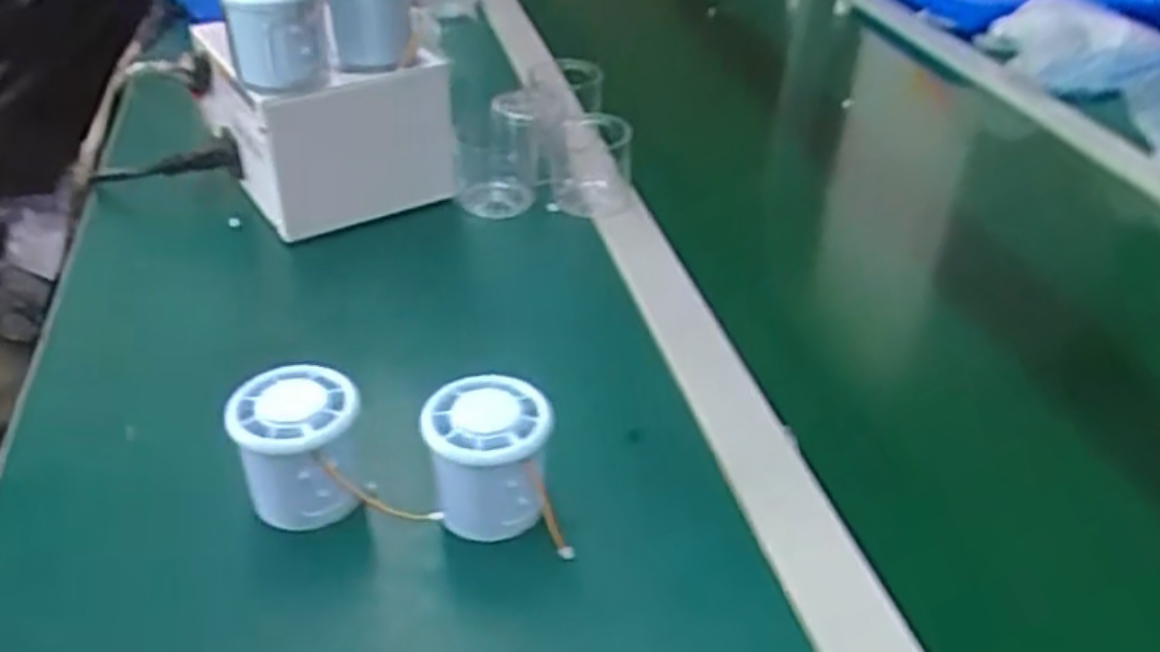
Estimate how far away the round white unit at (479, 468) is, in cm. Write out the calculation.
Edge pixels: (486, 374), (486, 543)
Physical size ≈ 7.8 cm
Apparent size = 543 - 374 = 169 px
Focal length ≈ 950 px
Depth = focal length * physical size / apparent size = 950 * 7.8 / 169 = 43.8 cm
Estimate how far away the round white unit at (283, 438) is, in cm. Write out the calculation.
Edge pixels: (290, 365), (292, 532)
Physical size ≈ 7.8 cm
Apparent size = sqrt((292 - 290)^2 + (532 - 365)^2) = 167 px
Depth = focal length * physical size / apparent size = 950 * 7.8 / 167 = 44.4 cm
